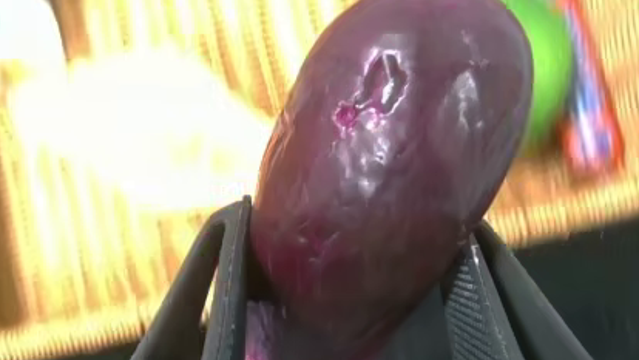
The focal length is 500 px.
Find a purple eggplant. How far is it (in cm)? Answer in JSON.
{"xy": [378, 176], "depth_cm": 8.5}
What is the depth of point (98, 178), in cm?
31.1
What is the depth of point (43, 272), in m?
0.307
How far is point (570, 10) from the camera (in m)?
0.260
